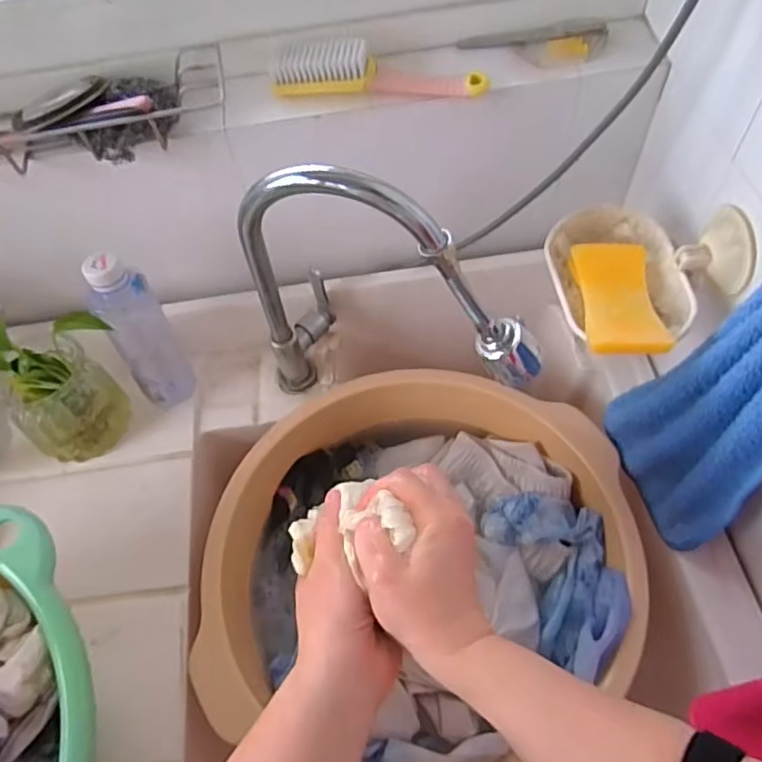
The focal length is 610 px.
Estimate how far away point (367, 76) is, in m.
0.488
